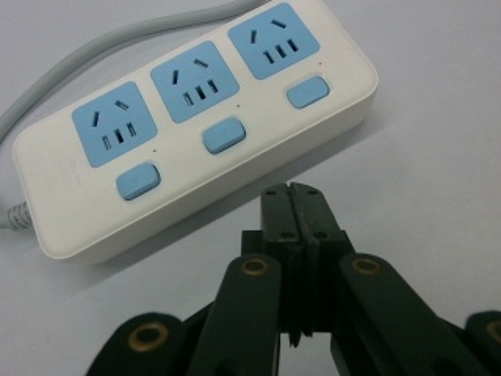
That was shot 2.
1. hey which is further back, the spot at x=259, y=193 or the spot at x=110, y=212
That would be the spot at x=259, y=193.
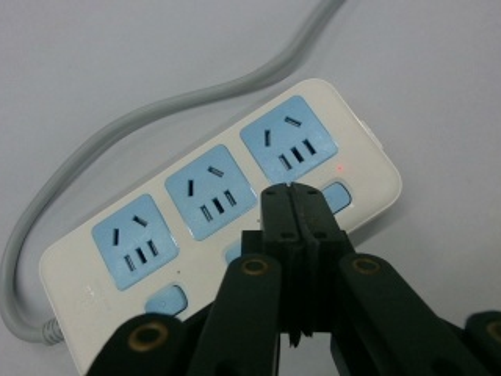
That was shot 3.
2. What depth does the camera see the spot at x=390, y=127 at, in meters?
About 0.177m from the camera.
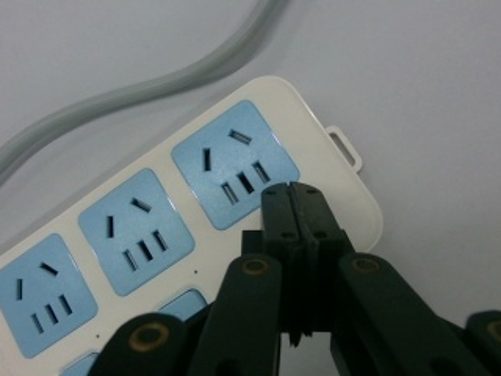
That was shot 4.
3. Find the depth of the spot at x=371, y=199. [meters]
Its depth is about 0.108m.
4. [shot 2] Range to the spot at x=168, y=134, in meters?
It's about 0.154m away.
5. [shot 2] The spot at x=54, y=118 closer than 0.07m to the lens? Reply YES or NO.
NO
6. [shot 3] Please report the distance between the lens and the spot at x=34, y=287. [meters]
Close to 0.197m.
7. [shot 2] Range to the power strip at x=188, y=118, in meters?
The depth is 0.155m.
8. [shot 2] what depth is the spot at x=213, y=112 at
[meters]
Looks like 0.154m.
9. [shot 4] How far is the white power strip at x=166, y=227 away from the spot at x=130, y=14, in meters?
approx 0.111m
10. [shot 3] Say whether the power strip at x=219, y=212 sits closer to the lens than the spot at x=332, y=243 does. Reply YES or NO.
NO
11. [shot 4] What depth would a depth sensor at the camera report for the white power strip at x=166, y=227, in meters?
About 0.118m from the camera.
